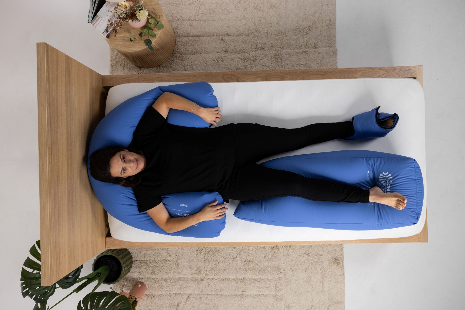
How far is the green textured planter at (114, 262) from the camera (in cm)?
185.8
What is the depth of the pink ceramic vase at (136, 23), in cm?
171.2
